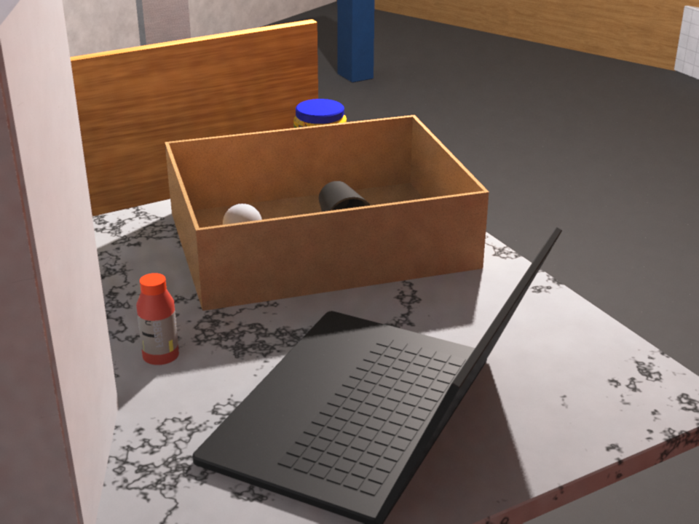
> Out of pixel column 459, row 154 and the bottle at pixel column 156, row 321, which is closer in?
the bottle at pixel column 156, row 321
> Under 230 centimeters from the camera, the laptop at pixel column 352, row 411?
yes
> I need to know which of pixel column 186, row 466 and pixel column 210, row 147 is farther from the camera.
pixel column 210, row 147
